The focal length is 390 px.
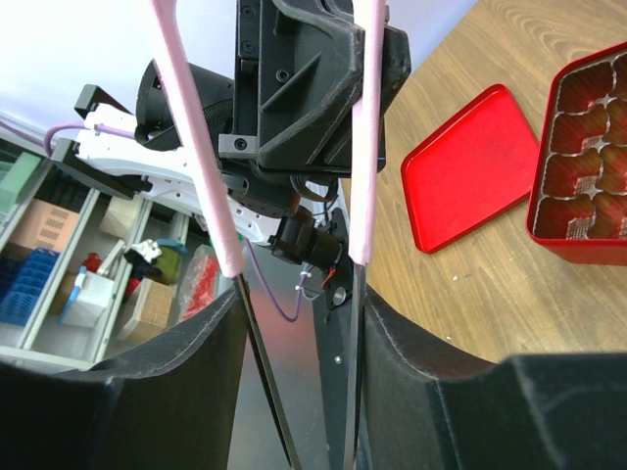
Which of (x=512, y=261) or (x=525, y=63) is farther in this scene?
(x=525, y=63)

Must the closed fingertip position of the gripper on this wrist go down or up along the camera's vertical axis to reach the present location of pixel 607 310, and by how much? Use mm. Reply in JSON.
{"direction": "down", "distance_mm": 43}

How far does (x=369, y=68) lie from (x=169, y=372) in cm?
8.3

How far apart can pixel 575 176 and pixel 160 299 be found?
2155mm

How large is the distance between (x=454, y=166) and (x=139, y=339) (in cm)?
213.9

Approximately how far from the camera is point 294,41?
169 millimetres

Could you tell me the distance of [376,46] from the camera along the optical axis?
0.10m

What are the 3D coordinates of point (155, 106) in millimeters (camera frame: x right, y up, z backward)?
(-104, 85, -248)

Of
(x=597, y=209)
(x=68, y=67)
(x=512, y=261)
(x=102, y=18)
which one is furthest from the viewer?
(x=68, y=67)

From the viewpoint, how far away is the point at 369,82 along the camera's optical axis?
0.10 m

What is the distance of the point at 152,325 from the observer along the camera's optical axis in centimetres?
206.0

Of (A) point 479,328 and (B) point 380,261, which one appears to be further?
(B) point 380,261

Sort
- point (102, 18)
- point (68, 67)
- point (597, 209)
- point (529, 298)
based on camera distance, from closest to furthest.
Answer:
point (597, 209), point (529, 298), point (102, 18), point (68, 67)

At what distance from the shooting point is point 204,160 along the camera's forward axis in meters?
0.10

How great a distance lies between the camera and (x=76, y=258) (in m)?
2.37

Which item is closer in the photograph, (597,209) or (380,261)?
(597,209)

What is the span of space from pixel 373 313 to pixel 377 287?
0.47 metres

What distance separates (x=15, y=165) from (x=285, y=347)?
2.38m

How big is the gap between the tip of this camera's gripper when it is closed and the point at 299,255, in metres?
0.46

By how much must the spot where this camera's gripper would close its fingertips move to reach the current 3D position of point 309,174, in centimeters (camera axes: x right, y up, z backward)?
(0.3, 5.0, -3.6)

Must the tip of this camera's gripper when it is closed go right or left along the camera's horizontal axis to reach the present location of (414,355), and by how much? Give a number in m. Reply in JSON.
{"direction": "right", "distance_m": 0.026}

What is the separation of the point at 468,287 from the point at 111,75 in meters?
0.73

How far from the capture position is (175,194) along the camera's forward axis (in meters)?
0.49

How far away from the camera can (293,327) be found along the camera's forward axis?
71.5cm

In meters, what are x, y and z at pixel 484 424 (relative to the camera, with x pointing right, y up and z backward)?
(0.018, -0.021, -0.042)

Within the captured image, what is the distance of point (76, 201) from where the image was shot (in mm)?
2484

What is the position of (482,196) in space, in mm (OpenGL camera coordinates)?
(203, 50, -468)
